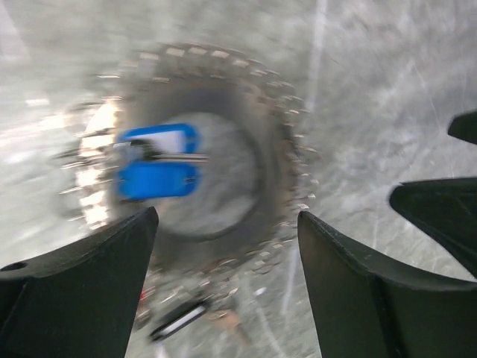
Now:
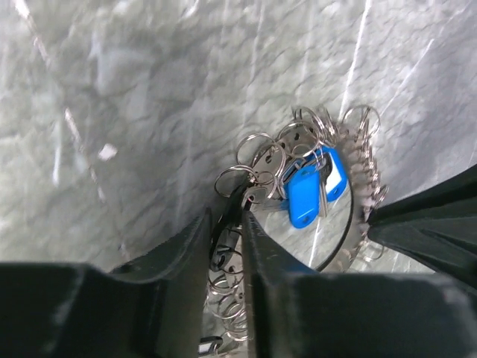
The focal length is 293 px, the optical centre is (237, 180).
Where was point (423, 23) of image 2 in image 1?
[396, 47]
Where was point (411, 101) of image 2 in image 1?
[395, 122]
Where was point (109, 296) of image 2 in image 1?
on the gripper
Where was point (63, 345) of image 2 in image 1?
on the gripper
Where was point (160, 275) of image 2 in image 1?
on the gripper
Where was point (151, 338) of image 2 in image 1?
on the gripper
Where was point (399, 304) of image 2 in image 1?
on the gripper
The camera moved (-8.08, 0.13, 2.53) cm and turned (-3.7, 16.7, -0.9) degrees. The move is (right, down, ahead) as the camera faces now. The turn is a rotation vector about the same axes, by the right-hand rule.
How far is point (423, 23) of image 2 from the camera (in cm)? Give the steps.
Match in image 1: (396, 47)
Lens distortion: small
Without the rotation = (396, 47) rotated by (3.7, -16.7, 0.9) degrees = (303, 41)
Disparity in x = 303 - 423 = -120 px
Pixels from centre = 303 - 237 = 66 px
Depth = (focal length · move right - pixels from centre · move ahead) / disparity = (293 · (-8.08) - 66 · 2.53) / (-120) = (-2367.44 - 166.98) / (-120) = -2534.42 / (-120) = 21.1 cm
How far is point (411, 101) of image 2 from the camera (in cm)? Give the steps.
Match in image 1: (395, 122)
Lens distortion: small
Without the rotation = (395, 122) rotated by (3.7, -16.7, 0.9) degrees = (300, 111)
Disparity in x = 300 - 411 = -111 px
Pixels from centre = 300 - 237 = 63 px
Depth = (focal length · move right - pixels from centre · move ahead) / disparity = (293 · (-8.08) - 63 · 2.53) / (-111) = (-2367.44 - 159.39) / (-111) = -2526.83 / (-111) = 22.8 cm
